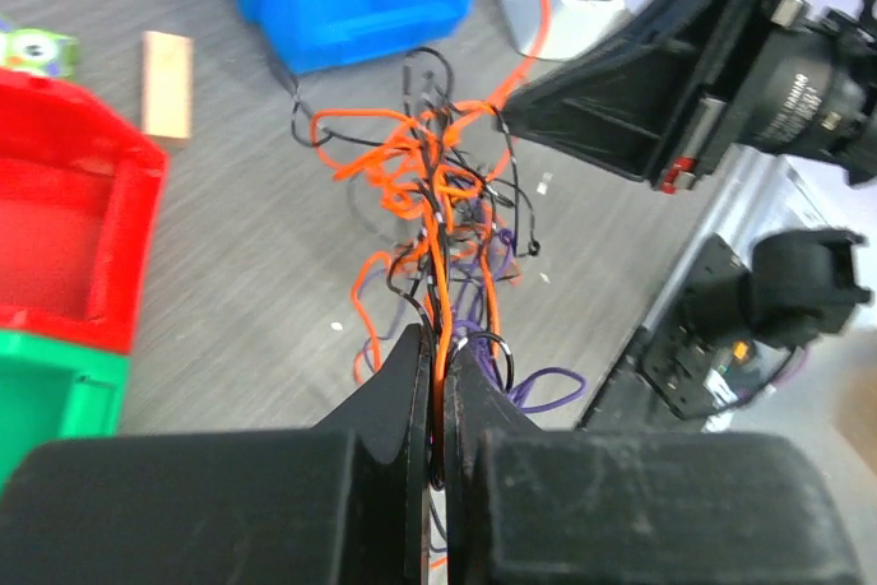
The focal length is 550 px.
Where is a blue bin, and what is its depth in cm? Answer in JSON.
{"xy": [324, 31], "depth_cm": 36.6}
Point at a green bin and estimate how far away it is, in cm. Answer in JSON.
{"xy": [12, 390], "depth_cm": 28.3}
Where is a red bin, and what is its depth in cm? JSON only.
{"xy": [35, 171], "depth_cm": 31.4}
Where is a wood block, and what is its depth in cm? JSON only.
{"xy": [166, 49], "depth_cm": 35.6}
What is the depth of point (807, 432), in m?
0.58
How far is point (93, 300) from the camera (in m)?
0.27
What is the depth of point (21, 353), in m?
0.23
